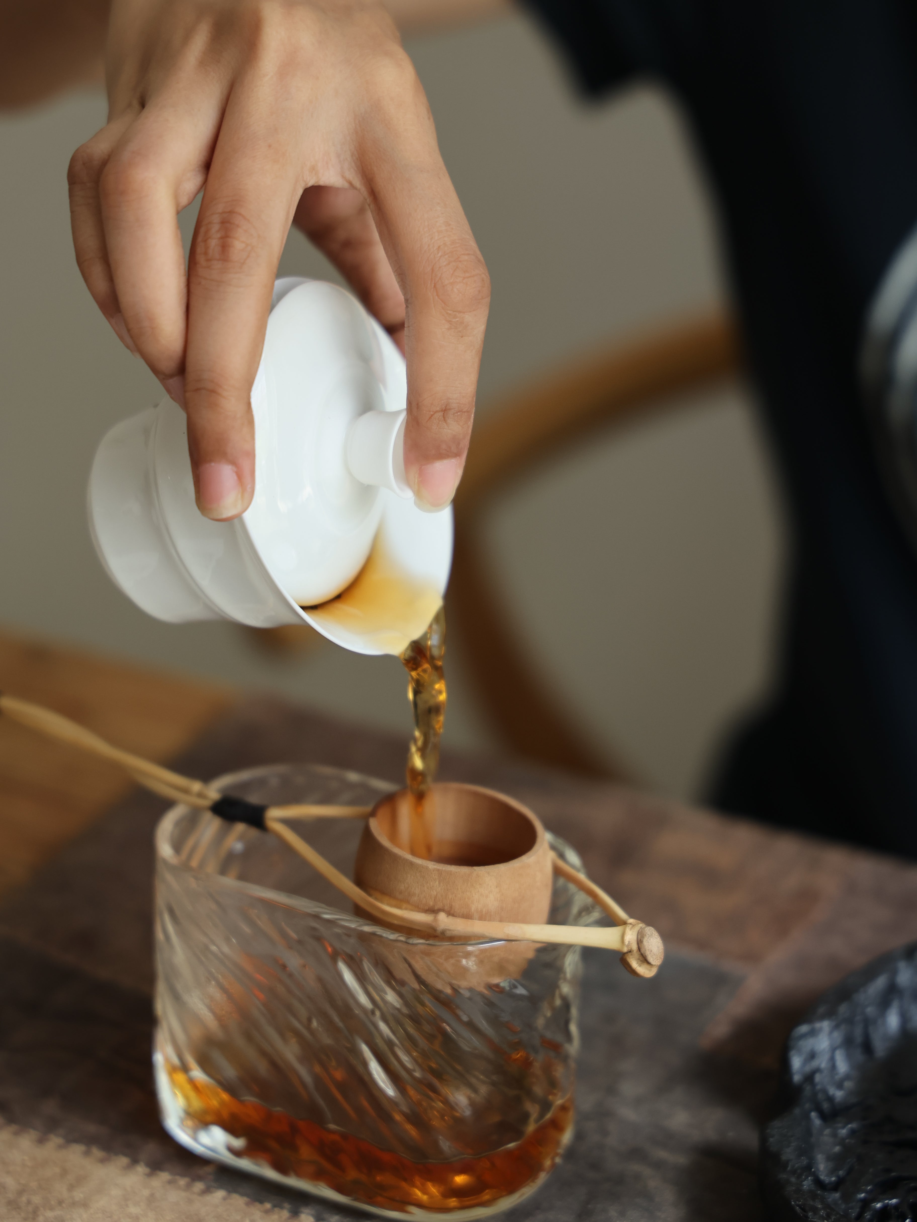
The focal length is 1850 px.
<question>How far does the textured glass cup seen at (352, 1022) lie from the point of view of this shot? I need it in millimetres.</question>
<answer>429 millimetres, roughly.</answer>
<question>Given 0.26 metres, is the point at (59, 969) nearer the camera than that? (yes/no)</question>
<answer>no</answer>
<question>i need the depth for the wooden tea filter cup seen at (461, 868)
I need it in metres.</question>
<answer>That's 0.424 metres.</answer>
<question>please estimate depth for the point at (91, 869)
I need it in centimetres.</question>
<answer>Maybe 56.5 centimetres.</answer>
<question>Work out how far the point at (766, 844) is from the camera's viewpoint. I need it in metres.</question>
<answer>Approximately 0.594 metres.</answer>
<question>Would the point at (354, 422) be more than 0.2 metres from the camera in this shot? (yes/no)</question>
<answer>yes</answer>
